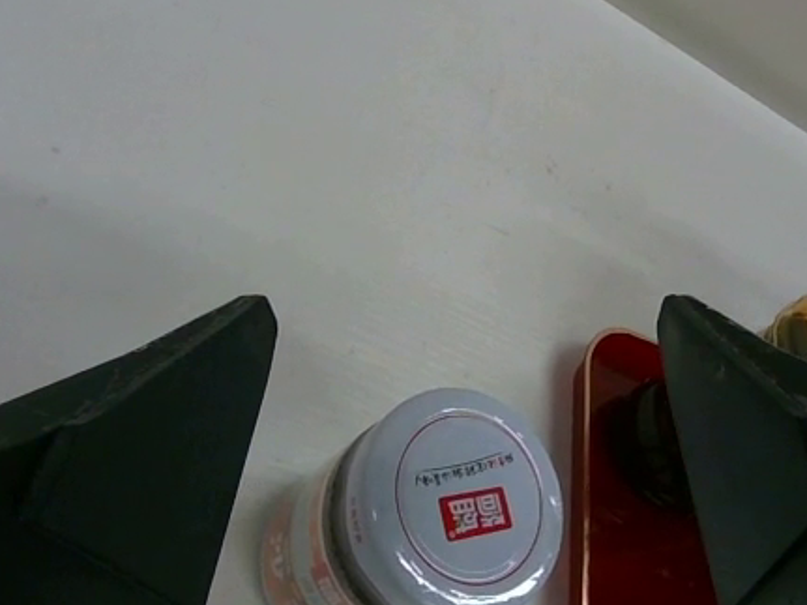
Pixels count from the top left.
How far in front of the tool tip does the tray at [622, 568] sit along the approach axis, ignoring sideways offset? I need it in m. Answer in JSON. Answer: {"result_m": 0.006}
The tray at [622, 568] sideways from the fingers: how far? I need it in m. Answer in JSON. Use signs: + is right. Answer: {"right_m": 0.064}
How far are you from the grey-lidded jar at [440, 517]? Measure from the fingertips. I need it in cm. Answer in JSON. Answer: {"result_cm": 6.9}
